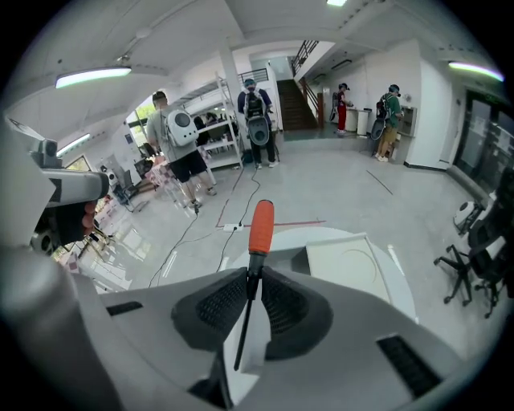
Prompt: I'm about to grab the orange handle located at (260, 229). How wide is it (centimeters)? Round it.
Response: ~2 centimeters

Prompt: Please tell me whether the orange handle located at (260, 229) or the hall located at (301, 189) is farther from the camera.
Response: The hall

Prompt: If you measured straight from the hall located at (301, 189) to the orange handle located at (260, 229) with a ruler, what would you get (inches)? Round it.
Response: ~62 inches

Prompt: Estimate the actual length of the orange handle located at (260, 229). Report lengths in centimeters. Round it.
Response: ~5 centimeters

